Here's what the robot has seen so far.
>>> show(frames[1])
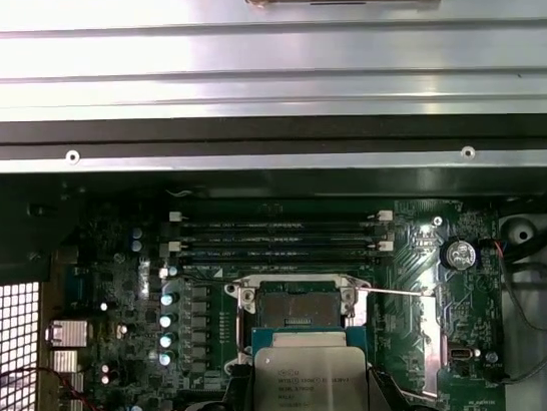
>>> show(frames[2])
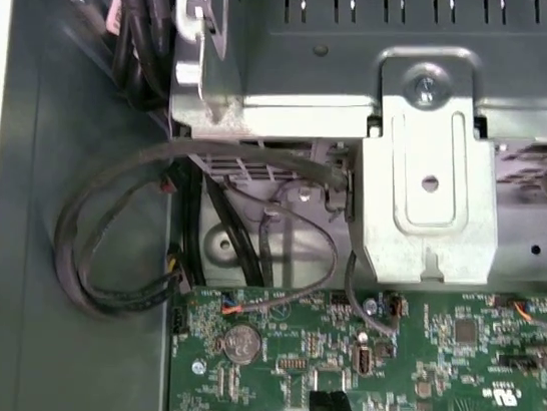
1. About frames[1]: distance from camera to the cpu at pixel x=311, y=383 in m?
0.144 m
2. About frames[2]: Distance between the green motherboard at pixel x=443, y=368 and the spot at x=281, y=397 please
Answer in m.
0.090 m
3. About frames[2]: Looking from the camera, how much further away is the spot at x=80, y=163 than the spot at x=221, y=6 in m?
0.021 m
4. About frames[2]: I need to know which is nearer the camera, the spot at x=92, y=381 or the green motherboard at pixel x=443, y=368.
The spot at x=92, y=381
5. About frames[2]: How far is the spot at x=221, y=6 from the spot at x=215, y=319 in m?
0.161 m
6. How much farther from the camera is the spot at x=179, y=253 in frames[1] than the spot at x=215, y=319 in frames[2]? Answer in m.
0.057 m
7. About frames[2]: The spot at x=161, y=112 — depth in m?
0.202 m
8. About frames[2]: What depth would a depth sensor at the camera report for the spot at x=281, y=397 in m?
0.211 m
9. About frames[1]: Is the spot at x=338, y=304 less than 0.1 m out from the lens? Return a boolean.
False
